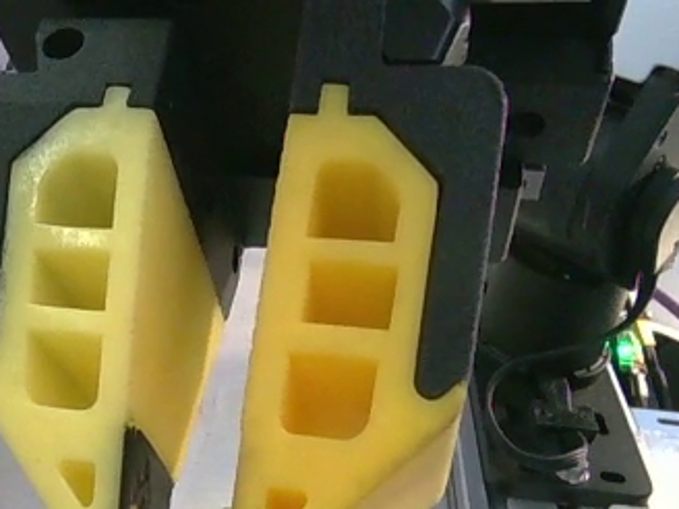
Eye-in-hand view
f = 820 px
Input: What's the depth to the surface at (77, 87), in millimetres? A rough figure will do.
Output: ~109 mm
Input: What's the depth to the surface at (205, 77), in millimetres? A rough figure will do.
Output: ~129 mm
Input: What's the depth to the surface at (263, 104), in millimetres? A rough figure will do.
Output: ~134 mm
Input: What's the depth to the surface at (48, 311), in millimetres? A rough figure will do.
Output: ~101 mm
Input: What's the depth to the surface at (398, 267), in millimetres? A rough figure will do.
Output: ~98 mm
